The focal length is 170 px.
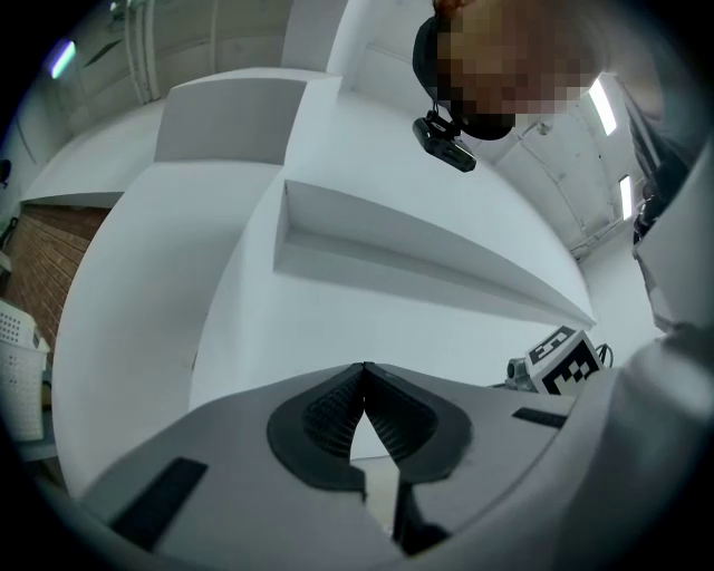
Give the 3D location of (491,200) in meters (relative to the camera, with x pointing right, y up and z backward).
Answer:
(0.665, 0.421, -0.662)

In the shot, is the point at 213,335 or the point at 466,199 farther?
the point at 466,199

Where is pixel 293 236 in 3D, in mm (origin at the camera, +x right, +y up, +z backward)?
(-176, 130, -438)

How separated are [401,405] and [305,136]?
0.532 meters

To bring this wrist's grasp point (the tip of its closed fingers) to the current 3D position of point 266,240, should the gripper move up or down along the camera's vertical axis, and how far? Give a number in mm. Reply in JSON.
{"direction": "up", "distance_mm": 139}

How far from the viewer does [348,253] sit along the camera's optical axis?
0.468 m

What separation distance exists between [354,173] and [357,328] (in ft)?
1.262

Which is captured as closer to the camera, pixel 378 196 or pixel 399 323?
pixel 378 196

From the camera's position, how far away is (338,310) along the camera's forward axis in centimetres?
39.9

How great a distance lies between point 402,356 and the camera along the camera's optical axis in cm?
39.9

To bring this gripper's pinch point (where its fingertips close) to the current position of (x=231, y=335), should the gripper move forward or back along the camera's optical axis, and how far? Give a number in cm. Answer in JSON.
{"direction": "forward", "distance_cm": 10.3}

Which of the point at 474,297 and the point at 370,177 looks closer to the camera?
the point at 370,177

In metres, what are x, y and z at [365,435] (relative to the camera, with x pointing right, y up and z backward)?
(0.016, -0.337, -0.300)

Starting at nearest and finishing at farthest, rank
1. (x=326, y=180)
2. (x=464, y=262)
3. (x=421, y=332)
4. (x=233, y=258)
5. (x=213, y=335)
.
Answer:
(x=213, y=335) → (x=233, y=258) → (x=326, y=180) → (x=421, y=332) → (x=464, y=262)

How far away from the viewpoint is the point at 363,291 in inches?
17.20

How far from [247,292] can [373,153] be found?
0.535 meters

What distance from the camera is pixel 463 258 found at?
0.500m

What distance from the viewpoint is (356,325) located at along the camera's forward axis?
0.398m

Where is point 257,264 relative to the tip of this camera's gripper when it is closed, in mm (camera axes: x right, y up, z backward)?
(-192, 89, -171)

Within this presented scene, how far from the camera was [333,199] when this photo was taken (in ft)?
1.156

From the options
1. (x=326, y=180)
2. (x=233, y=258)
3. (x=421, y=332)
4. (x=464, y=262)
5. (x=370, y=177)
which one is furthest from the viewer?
(x=464, y=262)

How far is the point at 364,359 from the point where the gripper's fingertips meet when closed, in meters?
0.287

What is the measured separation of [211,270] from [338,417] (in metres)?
0.219

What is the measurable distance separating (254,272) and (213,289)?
0.369 feet

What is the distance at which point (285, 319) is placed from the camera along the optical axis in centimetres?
35.4

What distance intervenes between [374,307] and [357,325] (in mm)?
66

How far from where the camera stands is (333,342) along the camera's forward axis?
0.366 m
